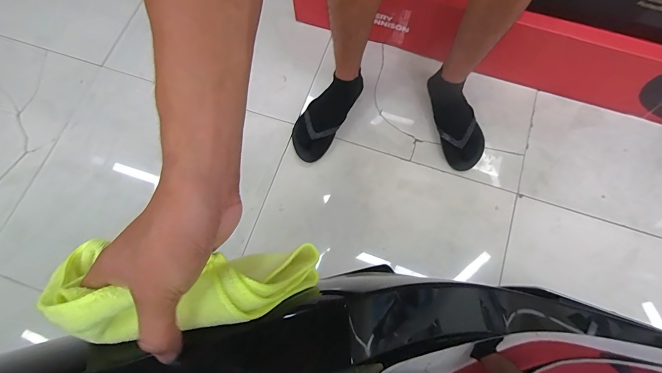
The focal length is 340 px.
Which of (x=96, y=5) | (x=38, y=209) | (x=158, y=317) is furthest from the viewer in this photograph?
(x=96, y=5)

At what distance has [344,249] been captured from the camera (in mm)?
810

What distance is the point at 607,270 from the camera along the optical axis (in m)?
0.788

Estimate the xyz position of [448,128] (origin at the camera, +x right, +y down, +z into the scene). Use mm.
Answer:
(306, -151, 876)

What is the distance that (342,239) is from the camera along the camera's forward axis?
822 millimetres

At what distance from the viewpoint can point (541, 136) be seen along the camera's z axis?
2.939 ft

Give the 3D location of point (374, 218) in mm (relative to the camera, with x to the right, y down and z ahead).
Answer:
(110, 79, 841)

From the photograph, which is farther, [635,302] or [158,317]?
[635,302]

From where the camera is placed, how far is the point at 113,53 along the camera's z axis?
0.977 meters

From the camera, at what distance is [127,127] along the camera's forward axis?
0.954 meters

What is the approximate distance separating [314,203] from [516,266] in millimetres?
509

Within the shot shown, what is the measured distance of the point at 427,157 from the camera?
885mm

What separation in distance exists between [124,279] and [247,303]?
0.085 m

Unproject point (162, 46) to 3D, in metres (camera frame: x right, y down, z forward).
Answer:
(-0.107, -0.090, 0.215)

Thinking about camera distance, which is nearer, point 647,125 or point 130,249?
point 130,249

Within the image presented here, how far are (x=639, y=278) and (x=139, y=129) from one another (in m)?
1.337

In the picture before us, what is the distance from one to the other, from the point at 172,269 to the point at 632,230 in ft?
3.453

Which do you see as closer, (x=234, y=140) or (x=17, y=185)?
(x=234, y=140)

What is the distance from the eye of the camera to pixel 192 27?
0.208 meters

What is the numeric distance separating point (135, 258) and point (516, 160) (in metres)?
0.919

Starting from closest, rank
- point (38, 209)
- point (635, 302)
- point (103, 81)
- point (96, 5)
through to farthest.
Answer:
point (635, 302) → point (38, 209) → point (103, 81) → point (96, 5)

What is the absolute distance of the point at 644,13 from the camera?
69.8cm

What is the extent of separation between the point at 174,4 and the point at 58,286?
22.3 centimetres
